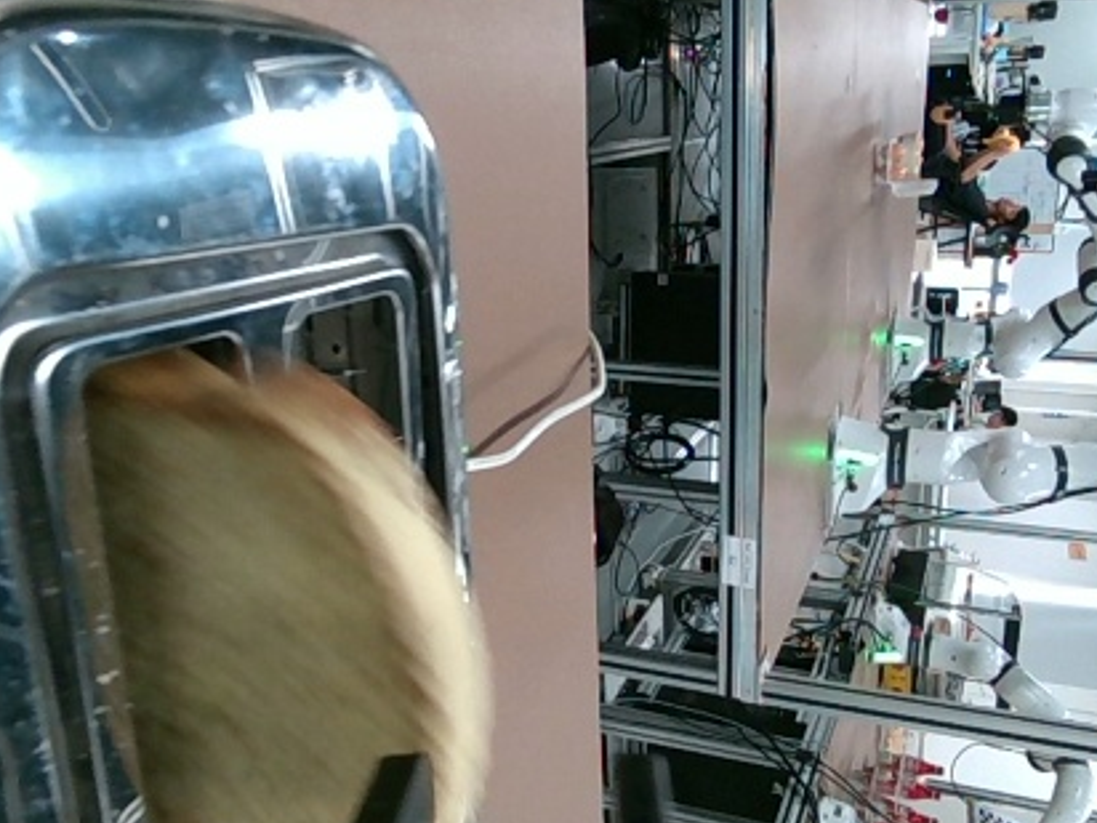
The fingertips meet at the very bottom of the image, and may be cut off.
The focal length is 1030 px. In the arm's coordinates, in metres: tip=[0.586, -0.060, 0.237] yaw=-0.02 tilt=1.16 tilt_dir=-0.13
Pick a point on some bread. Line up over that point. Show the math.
Bread: at (296, 621)
Going straight down, the gripper lands at: (337, 763)
Error right in the image ≈ -0.005 m
Error up in the image ≈ 0.028 m
Image right, in the arm's axes = (cos(yaw), sin(yaw)) = (cos(-0.02), sin(-0.02)) = (1.000, -0.020)
Image up, in the arm's axes = (-sin(yaw), cos(yaw)) = (0.020, 1.000)
Move = error right * image right + error up * image up = -0.005 * (1.000, -0.020) + 0.028 * (0.020, 1.000) = (-0.004, 0.028) m
Goal = tip + move = (0.586, -0.060) + (-0.004, 0.028) = (0.582, -0.032) m
Distance to move = sqrt((-0.004)^2 + 0.028^2) = 0.028 m
Lined up already (within 0.02 m)? 0.028 >= 0.02, so no
